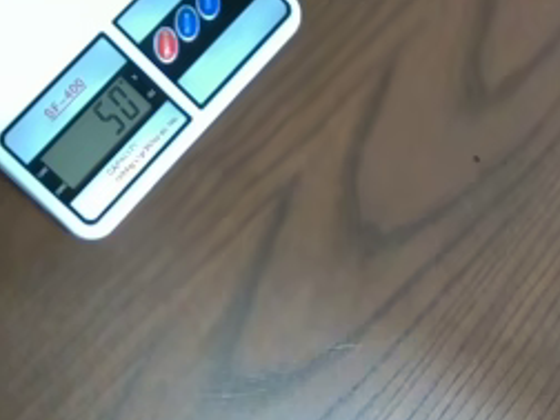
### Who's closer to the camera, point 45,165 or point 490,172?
point 45,165

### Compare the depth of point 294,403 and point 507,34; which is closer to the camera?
Should be point 294,403.

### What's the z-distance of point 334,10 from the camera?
That's 373 mm.

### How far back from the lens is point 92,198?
Approximately 305 mm.

